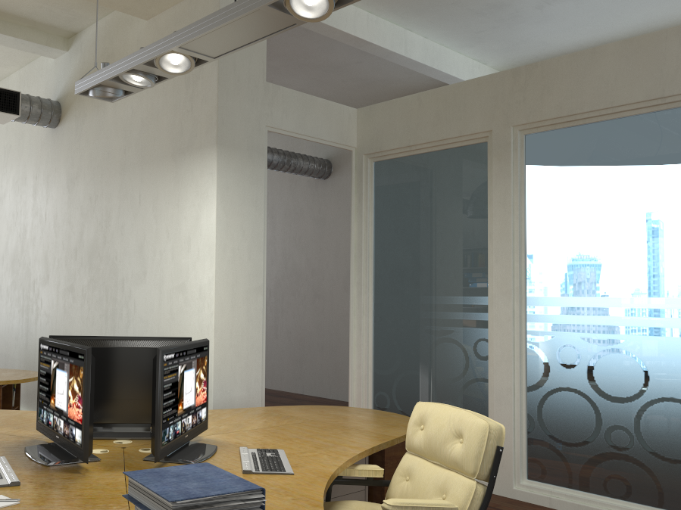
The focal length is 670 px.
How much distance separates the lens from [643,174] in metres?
5.23

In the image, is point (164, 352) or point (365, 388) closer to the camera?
point (164, 352)

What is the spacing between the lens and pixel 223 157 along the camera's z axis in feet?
17.8

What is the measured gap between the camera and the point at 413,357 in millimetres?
6314

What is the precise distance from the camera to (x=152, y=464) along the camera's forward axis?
300 cm

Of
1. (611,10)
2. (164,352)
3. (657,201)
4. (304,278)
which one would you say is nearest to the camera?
(164,352)

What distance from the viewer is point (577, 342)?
17.8 feet

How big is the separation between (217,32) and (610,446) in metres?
3.99

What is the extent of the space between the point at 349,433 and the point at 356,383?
261cm

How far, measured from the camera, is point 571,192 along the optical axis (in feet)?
18.1

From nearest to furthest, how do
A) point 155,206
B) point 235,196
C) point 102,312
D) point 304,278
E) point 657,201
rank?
point 657,201, point 235,196, point 155,206, point 102,312, point 304,278

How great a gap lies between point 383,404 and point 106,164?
3591 millimetres

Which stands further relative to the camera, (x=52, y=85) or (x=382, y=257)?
(x=52, y=85)

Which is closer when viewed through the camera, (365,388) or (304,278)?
(365,388)

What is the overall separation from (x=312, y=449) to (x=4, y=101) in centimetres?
514

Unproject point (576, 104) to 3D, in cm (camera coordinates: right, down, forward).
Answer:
(171, -112, 547)

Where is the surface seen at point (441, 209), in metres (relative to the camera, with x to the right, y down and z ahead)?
(0.86, -0.40, 6.22)

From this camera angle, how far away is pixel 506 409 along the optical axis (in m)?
5.65

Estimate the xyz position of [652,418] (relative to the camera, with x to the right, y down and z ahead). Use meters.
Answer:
(2.09, 1.13, 5.09)

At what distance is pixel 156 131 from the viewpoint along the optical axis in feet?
19.6

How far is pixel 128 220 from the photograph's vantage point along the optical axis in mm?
6189

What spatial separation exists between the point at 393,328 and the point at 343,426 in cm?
231

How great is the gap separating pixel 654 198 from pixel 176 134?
12.0ft
